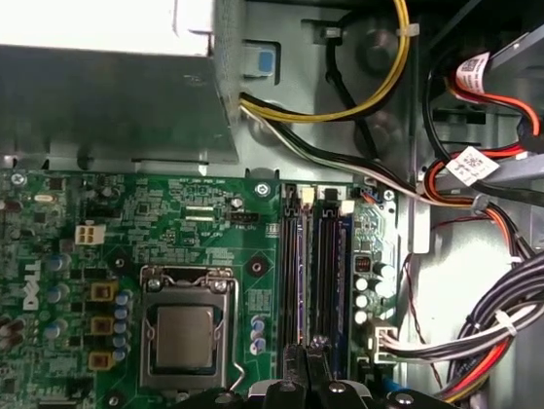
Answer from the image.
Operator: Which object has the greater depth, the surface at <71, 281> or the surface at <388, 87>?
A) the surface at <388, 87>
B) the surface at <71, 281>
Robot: B)
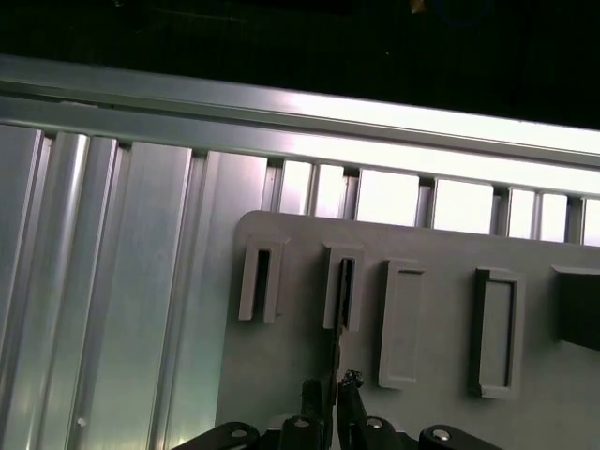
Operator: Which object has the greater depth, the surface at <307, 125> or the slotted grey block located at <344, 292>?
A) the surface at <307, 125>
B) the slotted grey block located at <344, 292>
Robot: A)
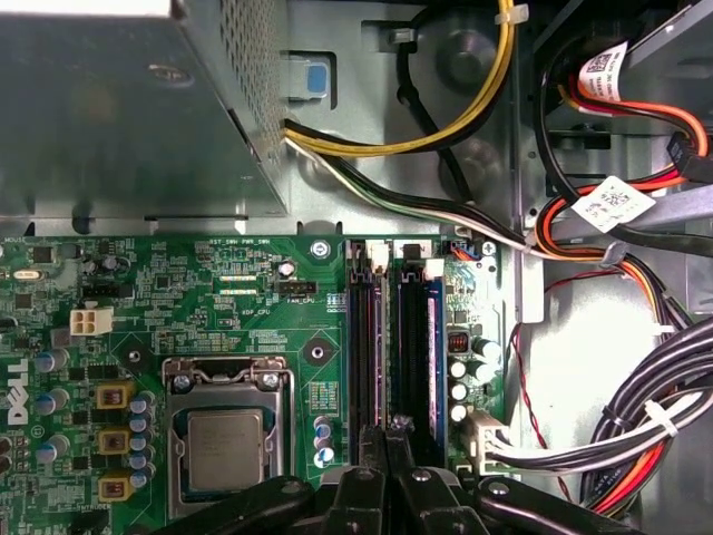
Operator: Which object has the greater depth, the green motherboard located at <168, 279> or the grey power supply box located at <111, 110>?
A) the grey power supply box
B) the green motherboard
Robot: B)
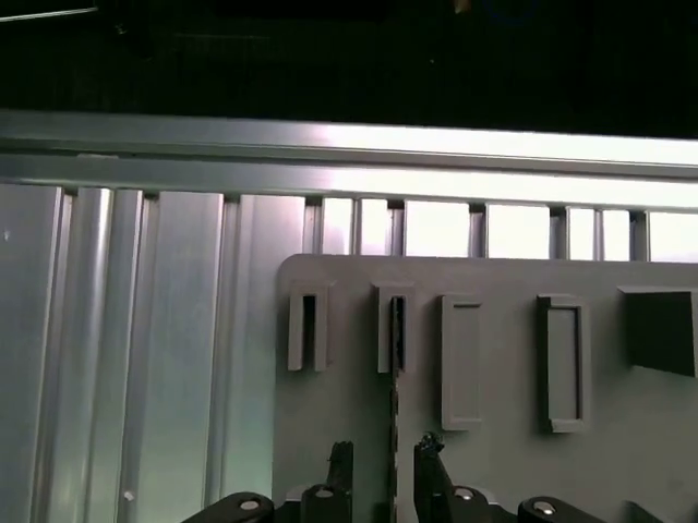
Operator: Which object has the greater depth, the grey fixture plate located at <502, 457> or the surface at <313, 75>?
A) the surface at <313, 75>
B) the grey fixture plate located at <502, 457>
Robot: A)
